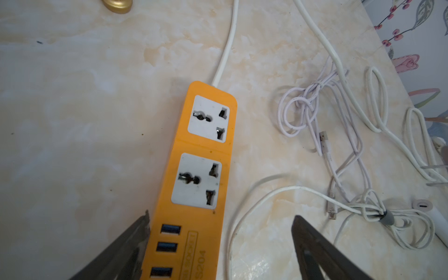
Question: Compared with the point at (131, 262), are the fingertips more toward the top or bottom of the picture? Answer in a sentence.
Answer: The fingertips are nearer the top of the picture than the point at (131, 262).

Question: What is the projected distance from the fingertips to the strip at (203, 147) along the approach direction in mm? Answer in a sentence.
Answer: Along the gripper's pointing direction, the strip lies ahead of the fingertips by 41 millimetres.

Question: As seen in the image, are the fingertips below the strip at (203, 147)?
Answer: Yes.

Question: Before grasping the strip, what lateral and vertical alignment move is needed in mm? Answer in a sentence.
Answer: Depth aside, aligning with the strip needs a move of 14 millimetres to the left and 27 millimetres up.

